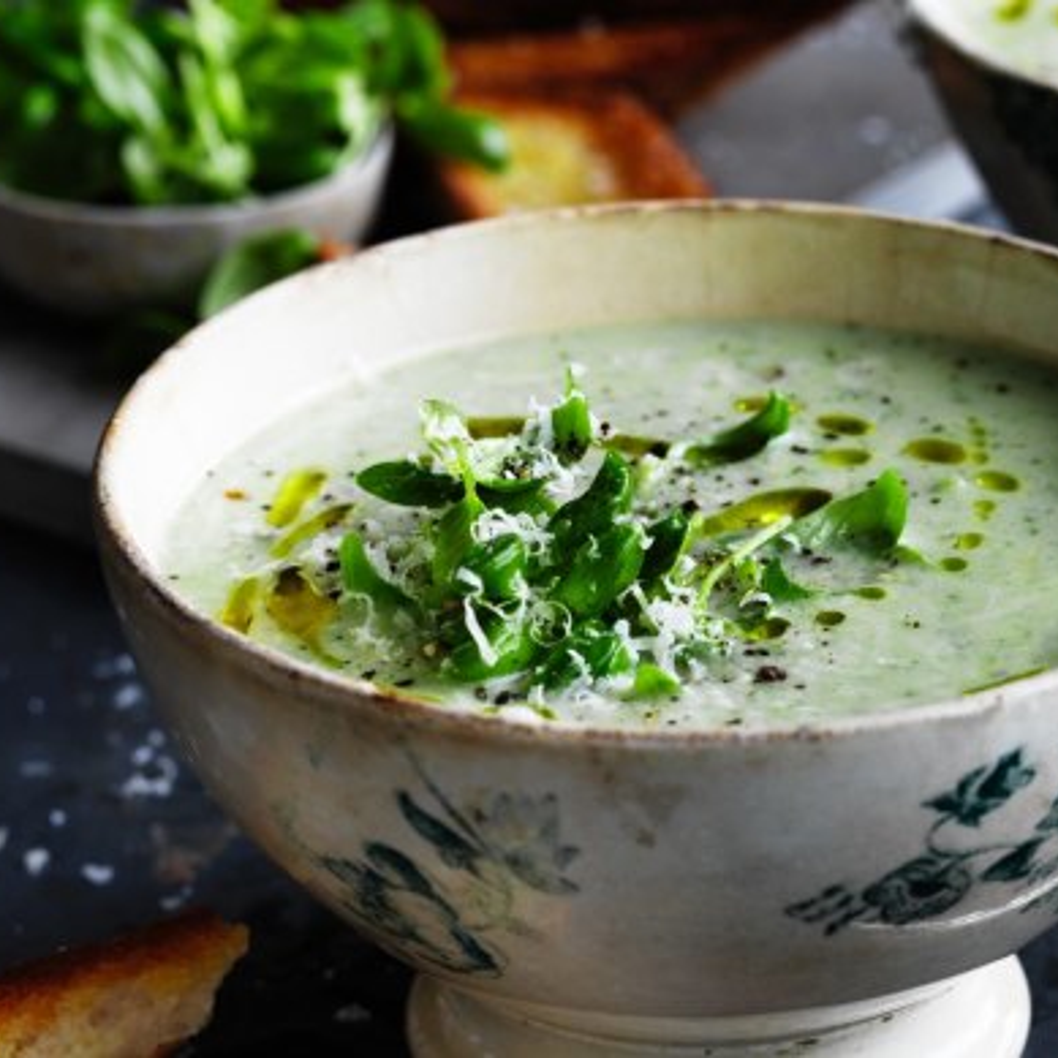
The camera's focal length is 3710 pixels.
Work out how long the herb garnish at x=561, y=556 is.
8.3 cm
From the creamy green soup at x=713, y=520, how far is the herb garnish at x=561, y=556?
3.3 cm
